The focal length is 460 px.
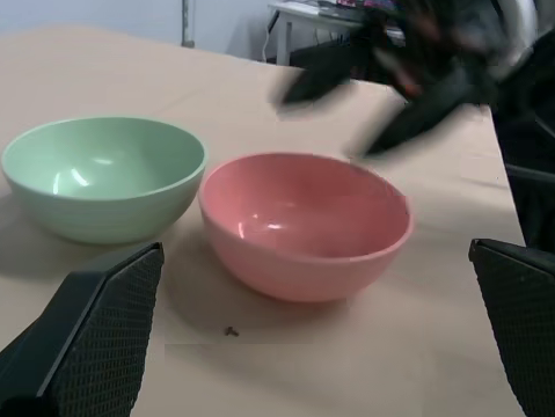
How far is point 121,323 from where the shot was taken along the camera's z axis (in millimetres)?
77

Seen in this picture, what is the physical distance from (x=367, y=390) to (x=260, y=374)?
0.055m

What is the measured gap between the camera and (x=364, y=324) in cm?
26.6

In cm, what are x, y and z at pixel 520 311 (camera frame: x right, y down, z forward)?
(4.5, 1.9, 8.3)

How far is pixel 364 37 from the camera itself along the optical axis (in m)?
0.256

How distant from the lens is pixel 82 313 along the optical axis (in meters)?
0.066

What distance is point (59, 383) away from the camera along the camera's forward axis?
0.057m

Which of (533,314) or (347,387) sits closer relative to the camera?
(533,314)

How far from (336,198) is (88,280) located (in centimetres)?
26.7

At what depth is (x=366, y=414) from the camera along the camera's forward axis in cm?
21.6

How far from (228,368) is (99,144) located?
220 millimetres

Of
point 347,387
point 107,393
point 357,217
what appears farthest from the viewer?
point 357,217

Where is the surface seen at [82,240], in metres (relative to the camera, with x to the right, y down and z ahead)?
(-0.124, 0.020, 0.288)

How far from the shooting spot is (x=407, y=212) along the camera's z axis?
278mm

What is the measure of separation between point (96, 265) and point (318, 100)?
0.212 meters

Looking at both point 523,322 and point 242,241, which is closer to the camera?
point 523,322

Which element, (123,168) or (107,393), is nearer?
(107,393)

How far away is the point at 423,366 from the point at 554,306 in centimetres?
18.9

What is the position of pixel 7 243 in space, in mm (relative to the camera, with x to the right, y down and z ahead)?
(-177, 23, 296)

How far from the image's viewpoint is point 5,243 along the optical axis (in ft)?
0.970

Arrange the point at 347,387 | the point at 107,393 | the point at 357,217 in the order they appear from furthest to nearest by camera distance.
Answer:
1. the point at 357,217
2. the point at 347,387
3. the point at 107,393

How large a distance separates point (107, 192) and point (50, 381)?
1.022 ft

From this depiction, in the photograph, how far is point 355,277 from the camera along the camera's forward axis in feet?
0.819
